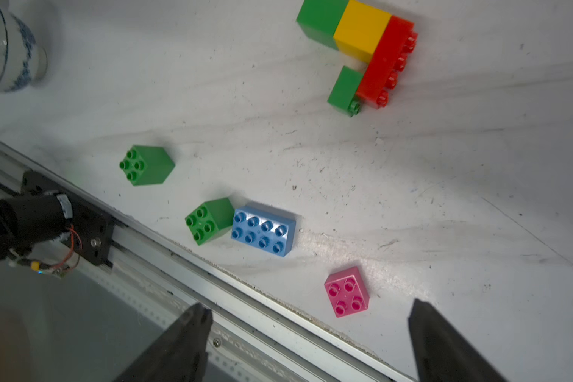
fingertips nearer the green cube at column 324, row 5 or the long blue brick: long blue brick
fingertip-to-yellow cube at column 362, row 26 distance (centimeters): 21
